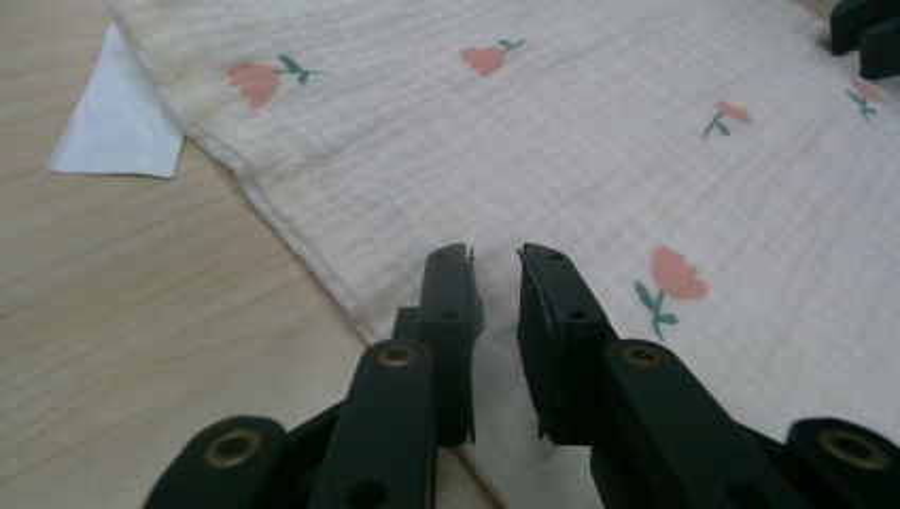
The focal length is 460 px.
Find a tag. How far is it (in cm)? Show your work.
Pixel: (115, 132)
Endpoints: (80, 96), (182, 140)
Span in pixels = sqrt((182 - 80)**2 + (140 - 96)**2) = 111 px
Actual span ~ 3.3 cm
Distance from the camera = focal length * actual span / span in pixels = 460 * 3.3 / 111 = 13.7 cm
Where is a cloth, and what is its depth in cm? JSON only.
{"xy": [595, 138], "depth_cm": 15.7}
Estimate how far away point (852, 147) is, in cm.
18.4
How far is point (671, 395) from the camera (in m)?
0.06
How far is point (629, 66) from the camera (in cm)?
18.5
